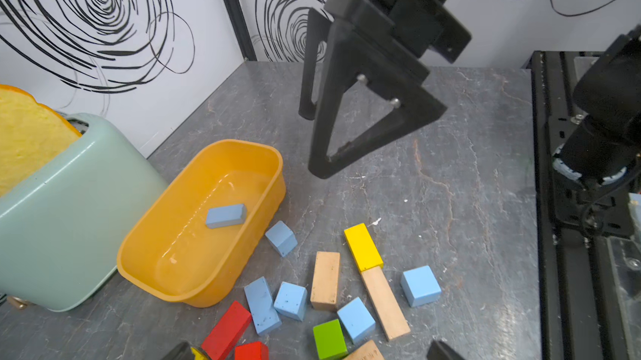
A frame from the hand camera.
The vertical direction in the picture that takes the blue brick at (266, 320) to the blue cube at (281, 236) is up.
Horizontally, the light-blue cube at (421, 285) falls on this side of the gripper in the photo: right
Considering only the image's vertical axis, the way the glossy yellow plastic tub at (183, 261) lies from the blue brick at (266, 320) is up.
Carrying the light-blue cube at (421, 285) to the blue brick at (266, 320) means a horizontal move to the left in the frame.
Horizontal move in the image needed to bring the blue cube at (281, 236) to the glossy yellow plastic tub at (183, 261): left.
